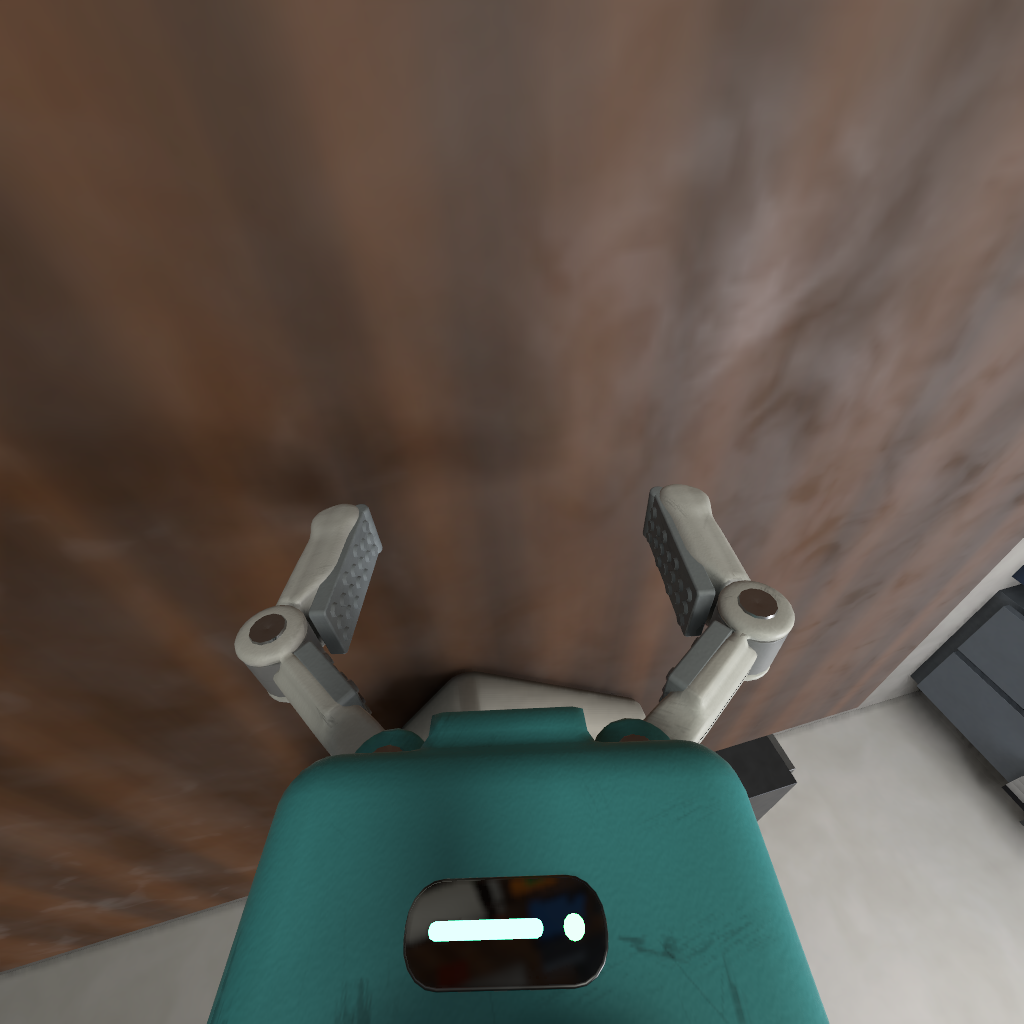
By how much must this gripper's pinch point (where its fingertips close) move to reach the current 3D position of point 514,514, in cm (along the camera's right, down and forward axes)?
(0.1, 0.0, 3.0)

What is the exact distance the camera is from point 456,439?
126 millimetres

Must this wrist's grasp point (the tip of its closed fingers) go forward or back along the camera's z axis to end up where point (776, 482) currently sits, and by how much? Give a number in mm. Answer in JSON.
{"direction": "forward", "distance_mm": 52}

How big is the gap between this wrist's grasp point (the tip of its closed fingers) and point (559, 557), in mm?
55

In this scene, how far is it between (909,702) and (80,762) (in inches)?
192.71

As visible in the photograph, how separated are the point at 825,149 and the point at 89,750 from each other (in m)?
0.297

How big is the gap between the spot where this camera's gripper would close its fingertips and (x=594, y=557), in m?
0.065

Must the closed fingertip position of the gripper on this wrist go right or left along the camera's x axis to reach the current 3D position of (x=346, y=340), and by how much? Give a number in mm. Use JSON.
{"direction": "left", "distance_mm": 36}

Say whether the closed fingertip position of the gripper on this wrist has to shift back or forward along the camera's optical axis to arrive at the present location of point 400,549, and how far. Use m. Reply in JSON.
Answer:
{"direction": "forward", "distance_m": 0.028}

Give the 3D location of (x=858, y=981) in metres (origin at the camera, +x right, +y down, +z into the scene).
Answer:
(1.892, 2.564, 2.516)

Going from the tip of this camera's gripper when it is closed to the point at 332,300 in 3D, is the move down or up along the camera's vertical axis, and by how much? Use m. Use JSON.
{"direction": "up", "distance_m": 0.045}

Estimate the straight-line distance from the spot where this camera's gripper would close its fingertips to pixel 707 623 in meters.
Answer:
0.053

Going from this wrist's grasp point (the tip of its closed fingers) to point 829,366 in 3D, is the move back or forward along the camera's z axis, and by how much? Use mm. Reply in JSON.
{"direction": "forward", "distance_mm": 21}

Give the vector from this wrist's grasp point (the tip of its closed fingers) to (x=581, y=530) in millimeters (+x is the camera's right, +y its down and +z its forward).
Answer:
(25, 6, 43)

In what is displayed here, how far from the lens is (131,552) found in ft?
0.409

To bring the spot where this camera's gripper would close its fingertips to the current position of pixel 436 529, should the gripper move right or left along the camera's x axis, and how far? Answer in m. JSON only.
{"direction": "left", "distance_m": 0.023}

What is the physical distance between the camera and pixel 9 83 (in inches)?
2.68

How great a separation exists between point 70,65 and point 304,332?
4.6cm

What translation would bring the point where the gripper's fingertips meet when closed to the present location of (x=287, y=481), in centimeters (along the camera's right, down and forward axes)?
(-5.9, -0.9, 0.2)

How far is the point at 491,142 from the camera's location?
0.283ft
